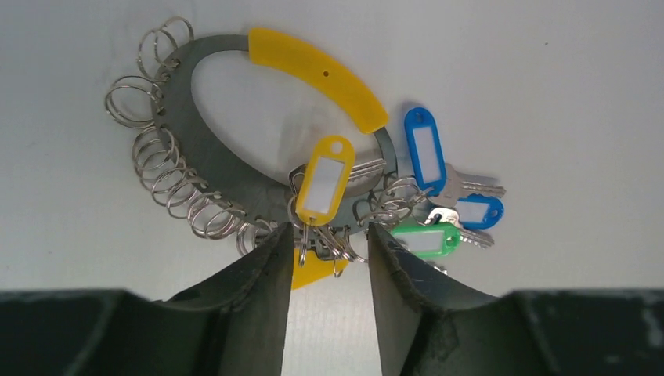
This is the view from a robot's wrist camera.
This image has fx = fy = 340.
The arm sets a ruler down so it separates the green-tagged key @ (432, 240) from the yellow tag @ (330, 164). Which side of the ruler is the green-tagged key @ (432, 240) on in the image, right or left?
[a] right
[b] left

[a]

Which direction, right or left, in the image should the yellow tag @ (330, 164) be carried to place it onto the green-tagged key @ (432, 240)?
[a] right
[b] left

[a]

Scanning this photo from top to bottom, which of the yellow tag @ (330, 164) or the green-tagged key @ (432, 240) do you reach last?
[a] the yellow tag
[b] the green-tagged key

[b]

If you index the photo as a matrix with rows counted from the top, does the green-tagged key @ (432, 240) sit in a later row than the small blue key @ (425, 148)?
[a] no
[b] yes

[b]

